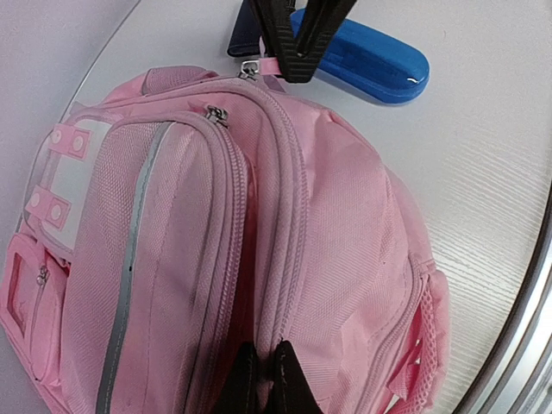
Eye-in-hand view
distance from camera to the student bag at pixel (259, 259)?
93mm.

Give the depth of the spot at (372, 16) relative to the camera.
283mm.

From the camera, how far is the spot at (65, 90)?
472mm.

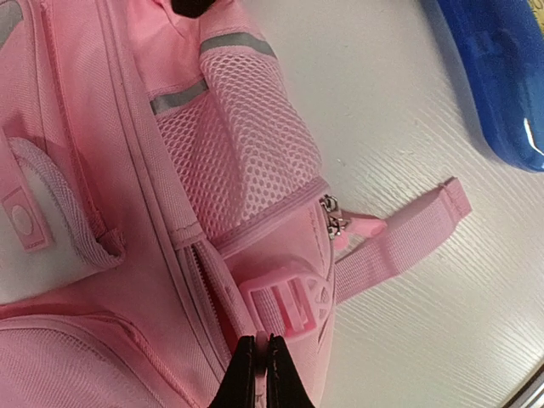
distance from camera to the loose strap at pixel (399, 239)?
168mm.

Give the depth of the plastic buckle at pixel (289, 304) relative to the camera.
114mm.

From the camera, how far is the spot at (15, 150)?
84mm.

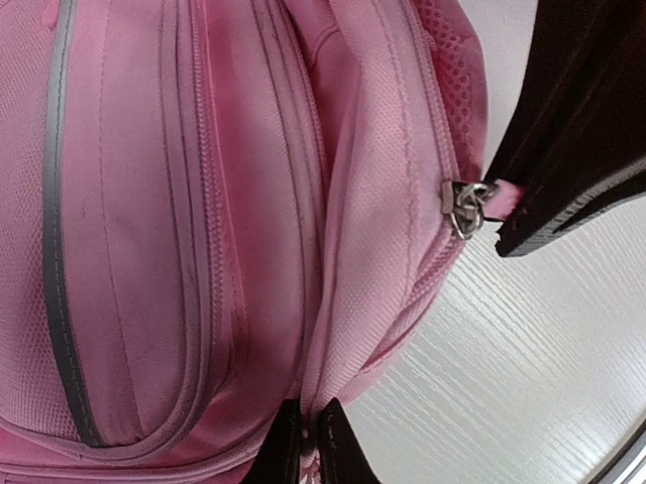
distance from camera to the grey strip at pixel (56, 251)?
103mm.

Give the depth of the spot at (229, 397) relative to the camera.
120mm.

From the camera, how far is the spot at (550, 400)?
145mm.

